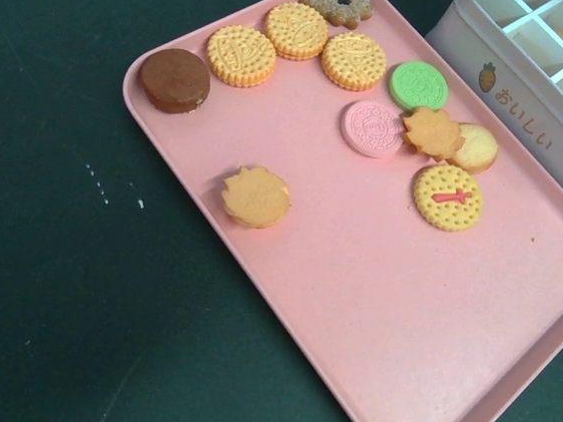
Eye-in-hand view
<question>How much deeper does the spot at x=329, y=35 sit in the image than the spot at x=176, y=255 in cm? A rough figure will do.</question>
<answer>8</answer>
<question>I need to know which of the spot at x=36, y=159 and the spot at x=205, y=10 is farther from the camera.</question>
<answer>spot at x=205, y=10</answer>
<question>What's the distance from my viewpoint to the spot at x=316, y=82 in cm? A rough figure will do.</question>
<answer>32</answer>
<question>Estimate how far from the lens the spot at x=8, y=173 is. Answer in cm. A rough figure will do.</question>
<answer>25</answer>
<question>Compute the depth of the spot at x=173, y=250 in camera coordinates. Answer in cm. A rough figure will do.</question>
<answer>26</answer>
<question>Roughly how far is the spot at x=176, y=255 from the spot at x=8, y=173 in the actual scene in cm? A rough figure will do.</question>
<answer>11</answer>
